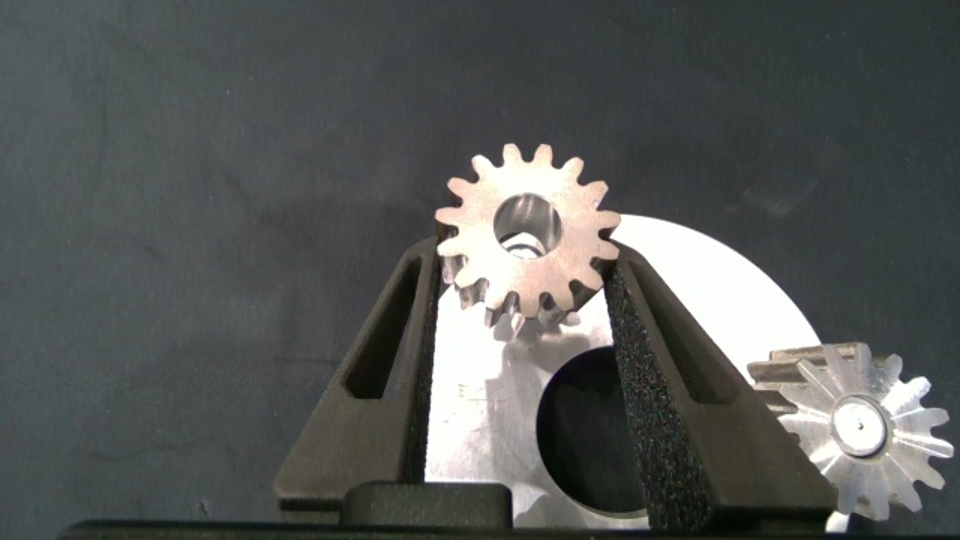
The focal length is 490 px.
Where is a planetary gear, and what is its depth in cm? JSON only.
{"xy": [501, 275], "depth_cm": 10.2}
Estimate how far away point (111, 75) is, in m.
0.192
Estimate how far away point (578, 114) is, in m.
0.179
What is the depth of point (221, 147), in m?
0.182
